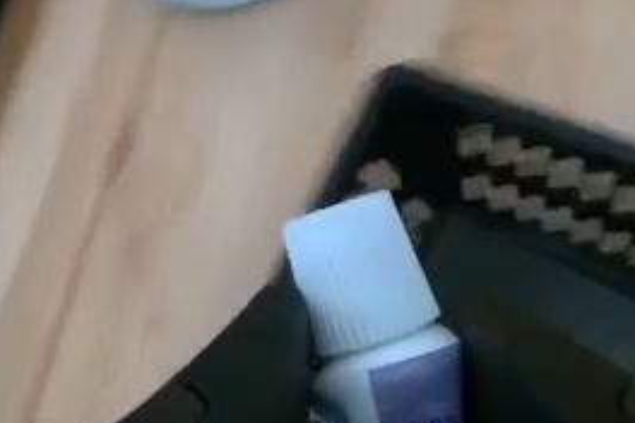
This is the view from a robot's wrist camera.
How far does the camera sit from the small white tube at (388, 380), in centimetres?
9.0 centimetres.
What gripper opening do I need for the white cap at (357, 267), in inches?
0.6 inches.
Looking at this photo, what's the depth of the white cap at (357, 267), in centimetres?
9.8 centimetres.
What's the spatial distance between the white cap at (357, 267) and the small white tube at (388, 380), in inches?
0.6 inches.
